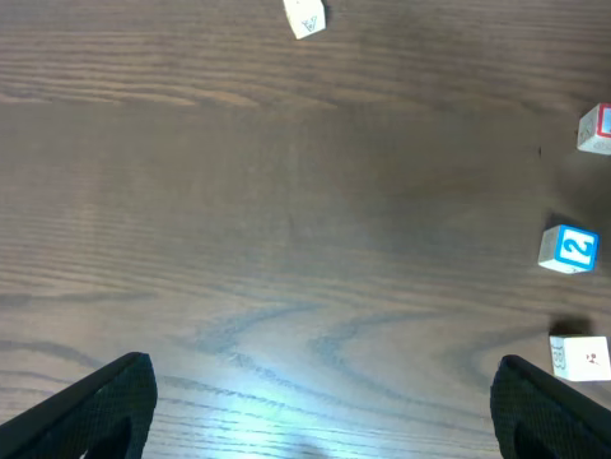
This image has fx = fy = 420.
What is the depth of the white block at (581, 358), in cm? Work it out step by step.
True size ~ 3.1 cm
Edge pixels: (581, 337), (581, 380)
Size in the image = 380 - 337 = 43 px
Depth = focal length * true size / size in the image = 420 * 3.1 / 43 = 30.3 cm
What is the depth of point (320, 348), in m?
0.346
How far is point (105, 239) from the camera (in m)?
0.378
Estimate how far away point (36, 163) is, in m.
0.397
